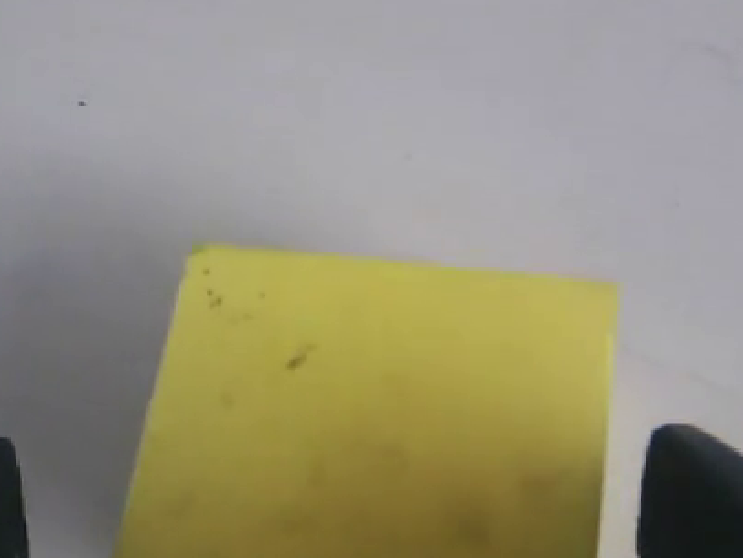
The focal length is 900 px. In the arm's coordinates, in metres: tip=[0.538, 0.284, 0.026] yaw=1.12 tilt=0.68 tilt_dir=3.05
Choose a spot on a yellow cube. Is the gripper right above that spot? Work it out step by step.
Yellow cube: pixel (357, 542)
Spot straight below the gripper: (332, 500)
Offset right in the picture ≈ 0.005 m
Offset up in the picture ≈ -0.004 m
Picture right, in the arm's axes = (cos(yaw), sin(yaw)) = (cos(1.12), sin(1.12)) = (0.436, 0.900)
Picture up, in the arm's axes = (-sin(yaw), cos(yaw)) = (-0.900, 0.436)
Move = offset right × picture right + offset up × picture up = 0.005 × (0.436, 0.900) + (-0.004) × (-0.900, 0.436) = (0.006, 0.003) m
Goal = tip + move = (0.538, 0.284) + (0.006, 0.003) = (0.544, 0.287) m
Distance to move = √(0.006² + 0.003²) = 0.007 m
Lined up (within 0.02 m)? 0.007 < 0.02, so yes
